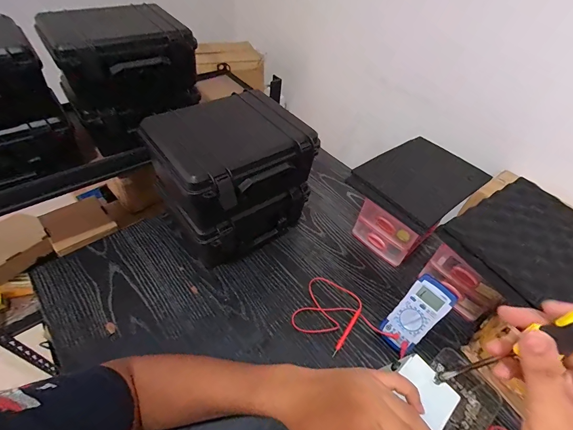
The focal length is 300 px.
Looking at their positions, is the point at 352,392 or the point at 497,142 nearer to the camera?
the point at 352,392

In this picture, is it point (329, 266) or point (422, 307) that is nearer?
point (422, 307)

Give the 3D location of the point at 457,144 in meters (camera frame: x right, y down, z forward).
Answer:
(0.762, -0.312, 1.352)

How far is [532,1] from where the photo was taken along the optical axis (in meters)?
0.990

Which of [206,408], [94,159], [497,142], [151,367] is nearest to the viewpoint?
[206,408]

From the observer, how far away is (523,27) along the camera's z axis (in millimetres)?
1025

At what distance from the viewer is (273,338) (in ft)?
1.796

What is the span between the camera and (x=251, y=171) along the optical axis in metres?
0.499

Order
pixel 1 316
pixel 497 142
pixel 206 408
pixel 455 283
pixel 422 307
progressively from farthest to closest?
1. pixel 497 142
2. pixel 1 316
3. pixel 455 283
4. pixel 422 307
5. pixel 206 408

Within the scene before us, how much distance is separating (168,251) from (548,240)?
28.04 inches

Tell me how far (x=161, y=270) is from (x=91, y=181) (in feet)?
0.866

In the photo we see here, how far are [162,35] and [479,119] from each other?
1.247m

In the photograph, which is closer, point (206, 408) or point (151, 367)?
point (206, 408)

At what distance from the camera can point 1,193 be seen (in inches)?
23.38

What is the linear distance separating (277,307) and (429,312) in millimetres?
271

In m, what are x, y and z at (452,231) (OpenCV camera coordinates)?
(0.287, 0.029, 0.524)

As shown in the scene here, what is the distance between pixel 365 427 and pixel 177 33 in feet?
2.441

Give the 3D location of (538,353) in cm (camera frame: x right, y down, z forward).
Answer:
(17.7, 9.7, 21.4)

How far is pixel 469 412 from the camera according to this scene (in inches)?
19.40

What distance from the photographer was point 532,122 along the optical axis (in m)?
1.159

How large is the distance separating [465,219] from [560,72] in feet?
3.108

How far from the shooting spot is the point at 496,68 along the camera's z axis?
113.2 centimetres

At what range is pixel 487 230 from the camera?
1.741 ft
